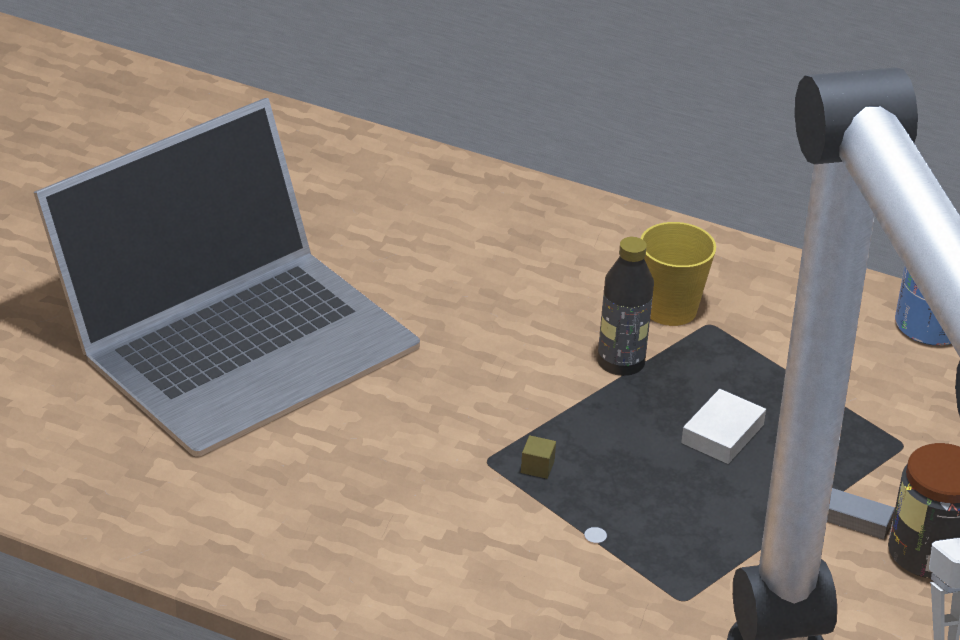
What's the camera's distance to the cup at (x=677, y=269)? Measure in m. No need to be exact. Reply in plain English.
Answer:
In camera coordinates, the cup at (x=677, y=269) has a depth of 2.8 meters.
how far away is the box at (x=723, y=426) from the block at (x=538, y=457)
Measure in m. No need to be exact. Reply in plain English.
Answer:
distance from the block at (x=538, y=457) to the box at (x=723, y=426) is roughly 0.2 meters
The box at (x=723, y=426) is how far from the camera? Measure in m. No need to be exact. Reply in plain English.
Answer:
The estimated depth of the box at (x=723, y=426) from the camera is 2.7 meters.
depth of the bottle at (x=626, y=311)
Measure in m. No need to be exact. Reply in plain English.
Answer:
The distance between the lens and the bottle at (x=626, y=311) is 2.8 meters.
